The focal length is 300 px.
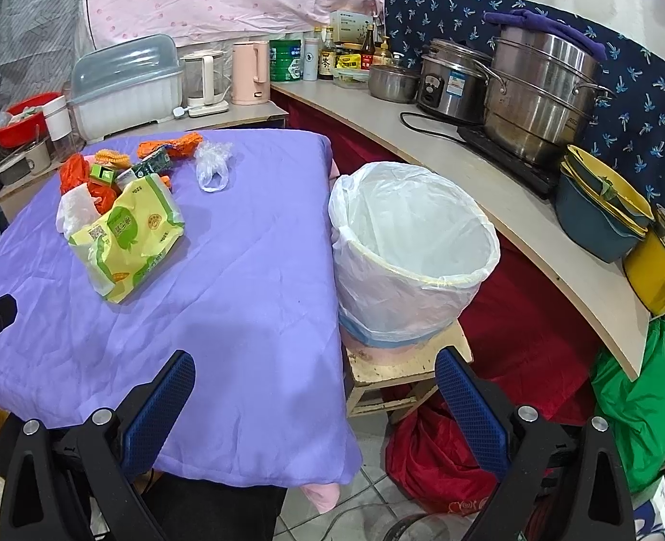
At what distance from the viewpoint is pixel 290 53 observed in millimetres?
912

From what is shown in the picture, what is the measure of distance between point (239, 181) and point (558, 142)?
0.665 metres

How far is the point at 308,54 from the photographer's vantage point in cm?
95.3

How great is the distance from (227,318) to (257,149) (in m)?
0.415

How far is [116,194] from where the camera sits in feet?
1.188

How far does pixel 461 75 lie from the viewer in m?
0.664

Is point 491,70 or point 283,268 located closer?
point 283,268

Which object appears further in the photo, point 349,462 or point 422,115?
point 422,115

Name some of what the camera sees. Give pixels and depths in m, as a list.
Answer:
- counter [482,178]: 0.523 m
- wrapper [133,235]: 0.289 m
- bin [410,245]: 0.559 m
- small wooden stool [391,370]: 0.519 m

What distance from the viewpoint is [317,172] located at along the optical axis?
523 millimetres

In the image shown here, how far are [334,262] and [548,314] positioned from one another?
0.414 m

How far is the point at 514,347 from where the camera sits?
1.764 feet

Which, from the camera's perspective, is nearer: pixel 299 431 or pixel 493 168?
pixel 299 431

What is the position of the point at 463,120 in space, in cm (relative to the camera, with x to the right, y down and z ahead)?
(40.7, -45.6, 76.4)

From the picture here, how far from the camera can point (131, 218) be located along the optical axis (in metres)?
0.288

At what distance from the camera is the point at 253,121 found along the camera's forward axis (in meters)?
0.821

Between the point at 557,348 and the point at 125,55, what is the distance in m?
1.364

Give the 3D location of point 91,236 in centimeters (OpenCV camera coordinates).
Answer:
(-29.3, -4.2, 27.5)
